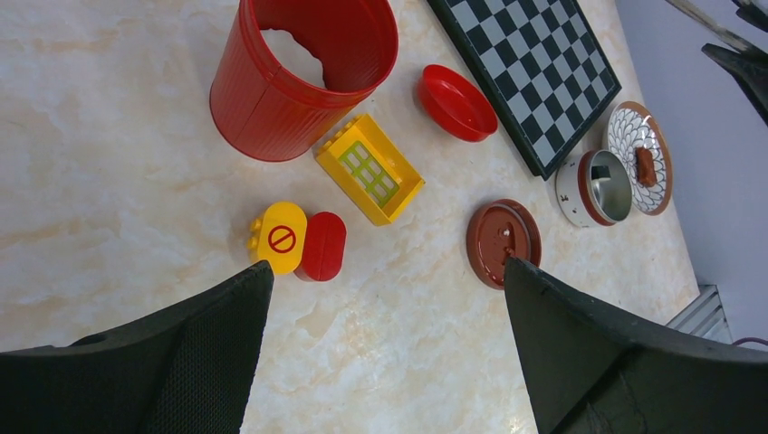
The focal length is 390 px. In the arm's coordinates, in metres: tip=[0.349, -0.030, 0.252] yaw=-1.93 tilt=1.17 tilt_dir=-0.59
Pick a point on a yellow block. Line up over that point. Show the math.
Yellow block: at (278, 228)
Going straight down, the gripper lands at: (261, 293)
Error right in the picture: about 0.002 m
Error up in the picture: about 0.053 m
Picture right, in the arm's axes = (cos(yaw), sin(yaw)) = (cos(-1.93), sin(-1.93)) = (-0.352, -0.936)
Picture up, in the arm's axes = (-sin(yaw), cos(yaw)) = (0.936, -0.352)
Move = error right * picture right + error up * picture up = 0.002 * (-0.352, -0.936) + 0.053 * (0.936, -0.352) = (0.049, -0.021) m
New position = tip + move = (0.349, -0.030) + (0.049, -0.021) = (0.398, -0.051) m
Distance to move = sqrt(0.049^2 + (-0.021)^2) = 0.053 m
Lined up already (within 0.02 m)? 0.053 >= 0.02, so no
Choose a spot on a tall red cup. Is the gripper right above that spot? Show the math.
Tall red cup: at (275, 113)
Going straight down, the gripper lands at: (261, 293)
Error right in the picture: about -0.023 m, ignoring height (the point only appears right of the landing spot because of the viewpoint)
Error up in the picture: about 0.118 m
Picture right, in the arm's axes = (cos(yaw), sin(yaw)) = (cos(-1.93), sin(-1.93)) = (-0.352, -0.936)
Picture up, in the arm's axes = (-sin(yaw), cos(yaw)) = (0.936, -0.352)
Move = error right * picture right + error up * picture up = -0.023 * (-0.352, -0.936) + 0.118 * (0.936, -0.352) = (0.119, -0.020) m
New position = tip + move = (0.349, -0.030) + (0.119, -0.020) = (0.468, -0.050) m
Distance to move = sqrt(0.119^2 + (-0.020)^2) = 0.121 m
Lined up (within 0.02 m)? 0.121 >= 0.02, so no
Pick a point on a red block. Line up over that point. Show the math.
Red block: at (323, 243)
Going straight down, the gripper lands at: (261, 293)
Error right in the picture: about 0.044 m
Error up in the picture: about 0.044 m
Picture right, in the arm's axes = (cos(yaw), sin(yaw)) = (cos(-1.93), sin(-1.93)) = (-0.352, -0.936)
Picture up, in the arm's axes = (-sin(yaw), cos(yaw)) = (0.936, -0.352)
Move = error right * picture right + error up * picture up = 0.044 * (-0.352, -0.936) + 0.044 * (0.936, -0.352) = (0.026, -0.057) m
New position = tip + move = (0.349, -0.030) + (0.026, -0.057) = (0.375, -0.087) m
Distance to move = sqrt(0.026^2 + (-0.057)^2) = 0.063 m
Lined up already (within 0.02 m)? 0.063 >= 0.02, so no
